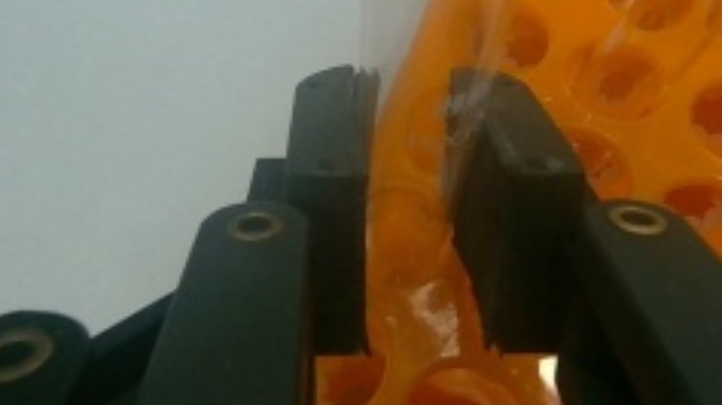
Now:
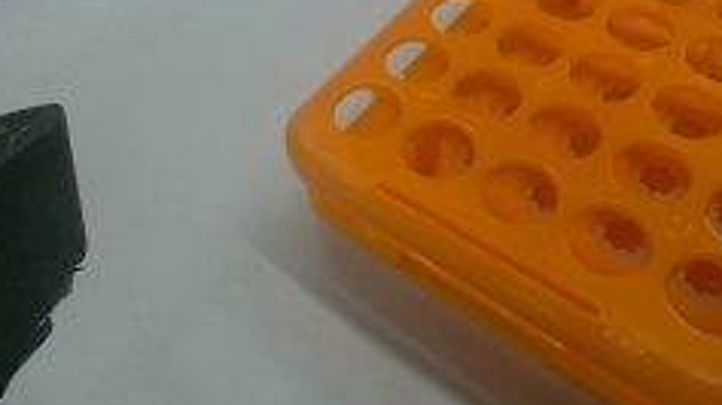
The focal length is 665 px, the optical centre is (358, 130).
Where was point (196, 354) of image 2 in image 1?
out of view
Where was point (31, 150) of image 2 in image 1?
on the gripper
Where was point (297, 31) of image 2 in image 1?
[94, 227]
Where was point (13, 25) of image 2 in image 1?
out of view
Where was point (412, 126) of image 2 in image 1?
out of view
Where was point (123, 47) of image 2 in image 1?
out of view
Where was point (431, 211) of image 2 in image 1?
out of view
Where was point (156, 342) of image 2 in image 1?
out of view
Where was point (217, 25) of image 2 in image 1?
out of view
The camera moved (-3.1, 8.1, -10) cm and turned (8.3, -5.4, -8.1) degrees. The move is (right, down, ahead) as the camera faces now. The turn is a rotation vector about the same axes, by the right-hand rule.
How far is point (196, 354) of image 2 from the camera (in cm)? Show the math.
In image 1: out of view, so can't triangulate
Depth ≈ 18.7 cm
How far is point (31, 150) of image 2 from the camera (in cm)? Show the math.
In image 1: it moves with the camera, so can't triangulate
Depth ≈ 7.5 cm
